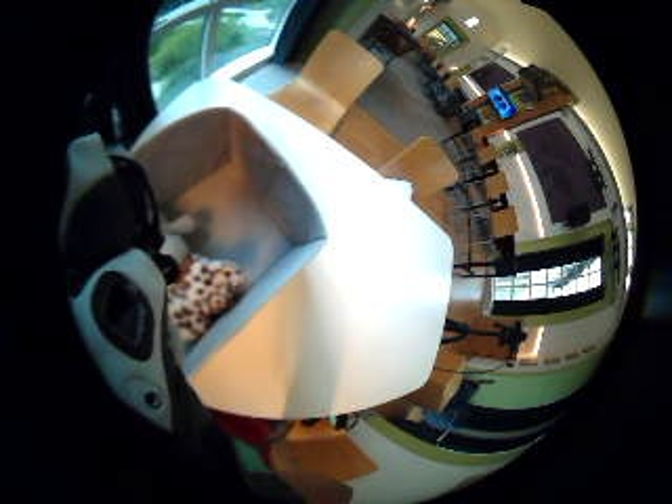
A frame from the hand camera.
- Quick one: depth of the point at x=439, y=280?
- I'd estimate 0.612 meters.
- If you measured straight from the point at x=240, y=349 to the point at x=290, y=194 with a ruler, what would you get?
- Looks like 0.284 meters.
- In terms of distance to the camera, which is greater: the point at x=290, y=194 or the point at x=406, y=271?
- It's the point at x=406, y=271.
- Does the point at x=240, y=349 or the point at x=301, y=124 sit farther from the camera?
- It's the point at x=301, y=124.
